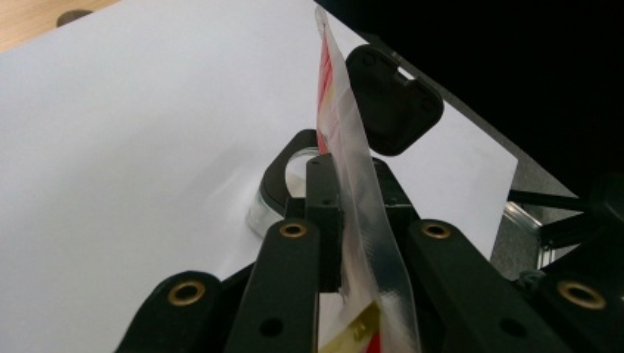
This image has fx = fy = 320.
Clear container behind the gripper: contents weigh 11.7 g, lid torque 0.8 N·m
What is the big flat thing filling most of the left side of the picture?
It is a plain white sheet or board lying on the surface.
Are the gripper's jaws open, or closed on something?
The jaws are closed on a thin plastic packet.
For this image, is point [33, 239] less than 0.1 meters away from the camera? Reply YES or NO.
NO
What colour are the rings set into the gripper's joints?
Gold or brass
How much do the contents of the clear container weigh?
11.7 g
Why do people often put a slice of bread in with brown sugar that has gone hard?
Moisture from the bread softens the sugar again.
